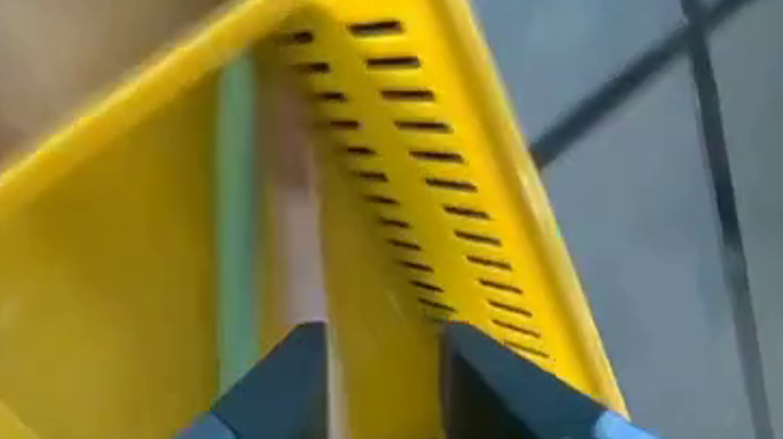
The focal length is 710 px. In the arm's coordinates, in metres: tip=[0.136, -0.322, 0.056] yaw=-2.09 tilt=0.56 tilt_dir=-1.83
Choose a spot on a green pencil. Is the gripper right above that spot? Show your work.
Green pencil: pixel (239, 197)
Where the gripper would land: (231, 260)
Offset right in the image ≈ 0.002 m
Offset up in the image ≈ 0.014 m
Image right, in the arm's axes = (cos(yaw), sin(yaw)) = (cos(-2.09), sin(-2.09)) = (-0.496, -0.868)
Image up, in the arm's axes = (-sin(yaw), cos(yaw)) = (0.868, -0.496)
Move = offset right * image right + offset up * image up = 0.002 * (-0.496, -0.868) + 0.014 * (0.868, -0.496) = (0.011, -0.009) m
Target = tip + move = (0.136, -0.322) + (0.011, -0.009) = (0.147, -0.331) m
Distance to move = sqrt(0.011^2 + (-0.009)^2) = 0.014 m
Lined up (within 0.02 m)? 0.014 < 0.02, so yes
